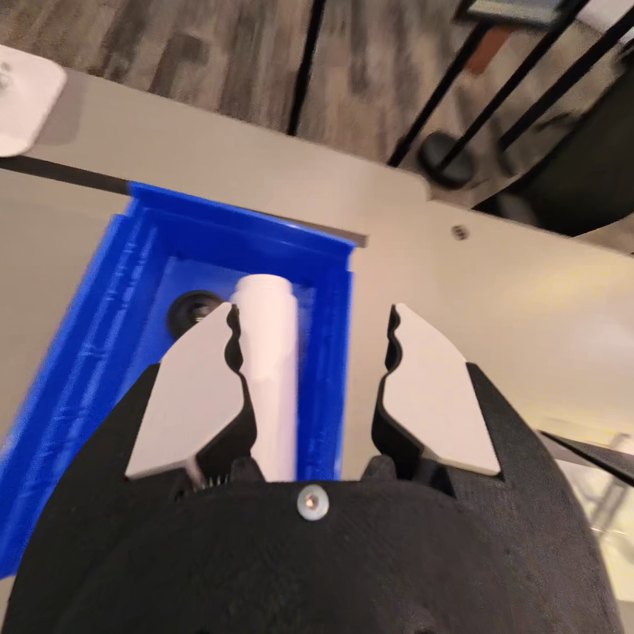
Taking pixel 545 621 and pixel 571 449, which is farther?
pixel 571 449

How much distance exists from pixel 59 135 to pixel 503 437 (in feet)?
1.69

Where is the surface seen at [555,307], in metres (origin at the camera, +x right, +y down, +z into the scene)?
(0.486, -0.019, 0.541)

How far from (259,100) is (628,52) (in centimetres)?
255.0

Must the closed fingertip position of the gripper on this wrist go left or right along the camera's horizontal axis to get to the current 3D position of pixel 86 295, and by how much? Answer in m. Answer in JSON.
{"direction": "left", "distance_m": 0.169}

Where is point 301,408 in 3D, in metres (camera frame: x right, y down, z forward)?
(-0.018, 0.102, 0.298)

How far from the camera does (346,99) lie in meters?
1.61

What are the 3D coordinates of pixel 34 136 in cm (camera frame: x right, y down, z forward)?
(-33.5, -21.5, 31.6)

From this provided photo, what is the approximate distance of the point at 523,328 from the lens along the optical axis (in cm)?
49.9

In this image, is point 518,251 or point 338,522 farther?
point 518,251

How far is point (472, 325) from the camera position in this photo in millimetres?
467

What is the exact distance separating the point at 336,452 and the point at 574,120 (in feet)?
10.62

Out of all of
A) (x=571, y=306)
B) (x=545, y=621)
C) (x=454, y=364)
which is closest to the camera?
(x=545, y=621)

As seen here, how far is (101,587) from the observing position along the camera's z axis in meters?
0.04

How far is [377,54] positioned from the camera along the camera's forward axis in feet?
6.03

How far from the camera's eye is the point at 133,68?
4.124ft

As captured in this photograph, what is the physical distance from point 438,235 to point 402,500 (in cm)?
53.8

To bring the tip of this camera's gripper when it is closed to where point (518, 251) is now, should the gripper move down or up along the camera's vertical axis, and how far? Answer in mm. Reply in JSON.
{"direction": "up", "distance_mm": 133}

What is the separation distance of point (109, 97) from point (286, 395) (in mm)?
466

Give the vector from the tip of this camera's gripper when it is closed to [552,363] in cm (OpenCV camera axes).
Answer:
(43.9, 9.3, 34.9)

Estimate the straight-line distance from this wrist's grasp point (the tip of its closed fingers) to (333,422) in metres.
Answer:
0.13

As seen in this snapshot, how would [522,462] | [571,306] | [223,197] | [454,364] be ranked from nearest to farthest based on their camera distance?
1. [522,462]
2. [454,364]
3. [223,197]
4. [571,306]

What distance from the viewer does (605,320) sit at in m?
0.57

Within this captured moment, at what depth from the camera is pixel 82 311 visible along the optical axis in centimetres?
19.6

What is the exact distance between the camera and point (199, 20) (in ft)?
4.83

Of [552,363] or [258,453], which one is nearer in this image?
[258,453]

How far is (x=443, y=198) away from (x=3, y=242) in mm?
1801
